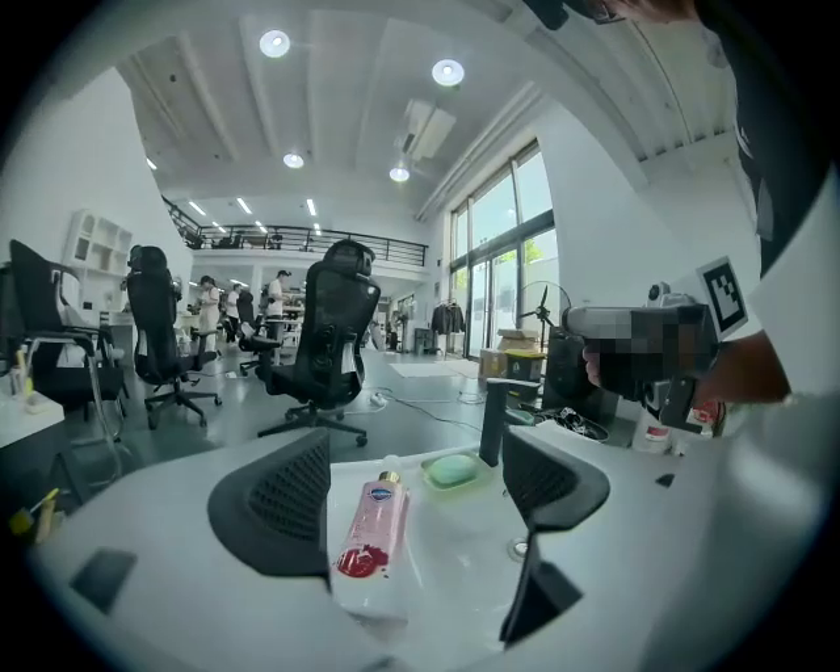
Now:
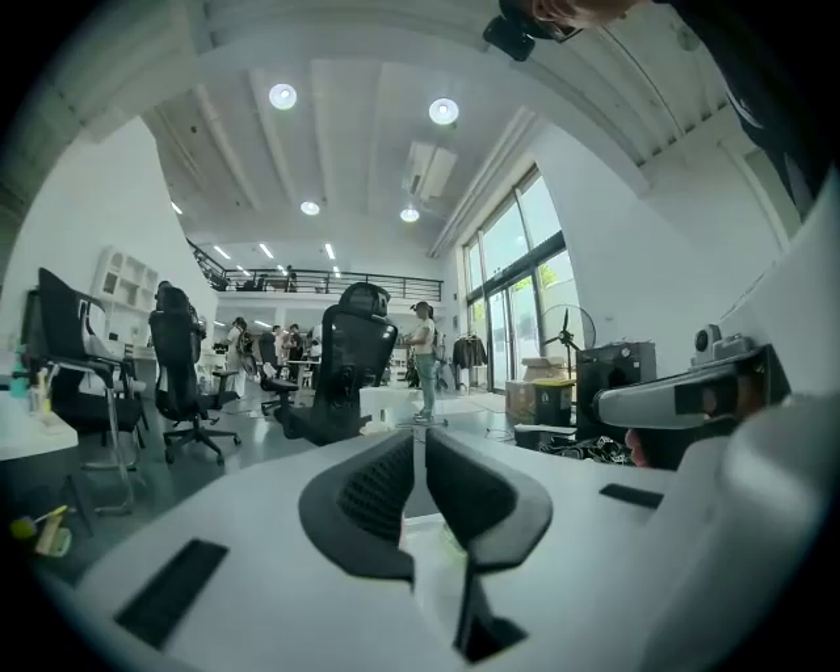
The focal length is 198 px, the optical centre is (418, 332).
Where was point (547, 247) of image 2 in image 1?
[536, 223]
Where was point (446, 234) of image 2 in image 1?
[436, 197]
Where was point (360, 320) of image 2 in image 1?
[343, 280]
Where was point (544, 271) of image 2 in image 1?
[529, 246]
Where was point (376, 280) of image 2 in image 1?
[359, 239]
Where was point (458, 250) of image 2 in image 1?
[446, 215]
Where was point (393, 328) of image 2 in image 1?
[375, 289]
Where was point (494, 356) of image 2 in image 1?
[471, 324]
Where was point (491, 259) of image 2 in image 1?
[479, 228]
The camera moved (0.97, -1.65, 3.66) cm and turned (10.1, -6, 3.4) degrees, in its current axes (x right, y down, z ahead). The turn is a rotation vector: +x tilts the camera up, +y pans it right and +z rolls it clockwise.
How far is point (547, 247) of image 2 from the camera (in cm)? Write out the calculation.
Match in image 1: (536, 223)
Lens distortion: too large to triangulate
Depth by eye ≈ 302.5 cm
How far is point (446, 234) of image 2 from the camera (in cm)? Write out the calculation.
Match in image 1: (436, 197)
Lens distortion: too large to triangulate
Depth by eye ≈ 604.8 cm
